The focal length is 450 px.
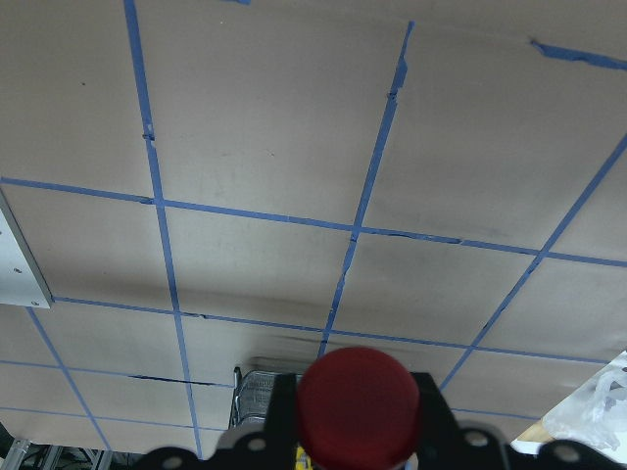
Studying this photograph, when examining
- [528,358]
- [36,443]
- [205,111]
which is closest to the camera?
[205,111]

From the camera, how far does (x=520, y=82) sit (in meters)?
0.412

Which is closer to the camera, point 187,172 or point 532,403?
point 187,172

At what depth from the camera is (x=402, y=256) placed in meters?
0.589

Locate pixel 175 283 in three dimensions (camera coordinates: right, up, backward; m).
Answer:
(-0.206, -0.071, -0.657)

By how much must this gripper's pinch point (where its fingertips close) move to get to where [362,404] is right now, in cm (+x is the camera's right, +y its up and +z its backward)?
(0.1, 1.1, 3.5)

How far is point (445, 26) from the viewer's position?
0.380 meters

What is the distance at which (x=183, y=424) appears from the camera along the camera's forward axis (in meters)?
1.043

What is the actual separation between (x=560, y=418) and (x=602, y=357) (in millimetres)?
282

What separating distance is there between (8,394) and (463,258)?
99.1cm

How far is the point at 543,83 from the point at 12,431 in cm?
137.8

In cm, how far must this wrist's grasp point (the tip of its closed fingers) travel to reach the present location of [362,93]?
33.0

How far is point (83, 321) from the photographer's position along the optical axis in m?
0.743

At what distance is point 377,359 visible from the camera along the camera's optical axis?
13.3 cm

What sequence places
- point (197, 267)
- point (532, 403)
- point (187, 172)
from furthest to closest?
point (532, 403) → point (197, 267) → point (187, 172)

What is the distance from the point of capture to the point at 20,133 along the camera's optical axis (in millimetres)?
480

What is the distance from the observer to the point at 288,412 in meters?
0.130

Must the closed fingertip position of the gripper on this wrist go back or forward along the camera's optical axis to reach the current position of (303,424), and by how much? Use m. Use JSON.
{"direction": "back", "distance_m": 0.036}

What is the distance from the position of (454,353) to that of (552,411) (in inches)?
13.73

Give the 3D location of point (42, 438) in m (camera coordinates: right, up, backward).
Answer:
(-0.712, -0.528, -1.166)

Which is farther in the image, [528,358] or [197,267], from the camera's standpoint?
[528,358]

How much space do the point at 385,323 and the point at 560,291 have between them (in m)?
0.251

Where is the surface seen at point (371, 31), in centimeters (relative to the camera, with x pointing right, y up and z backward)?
(4.6, 17.3, -38.6)

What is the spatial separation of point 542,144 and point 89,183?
0.497 meters

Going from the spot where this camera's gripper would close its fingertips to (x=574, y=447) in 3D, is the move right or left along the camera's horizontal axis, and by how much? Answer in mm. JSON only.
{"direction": "right", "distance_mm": 47}

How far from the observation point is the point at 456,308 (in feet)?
2.185

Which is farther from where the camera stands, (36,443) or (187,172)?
(36,443)
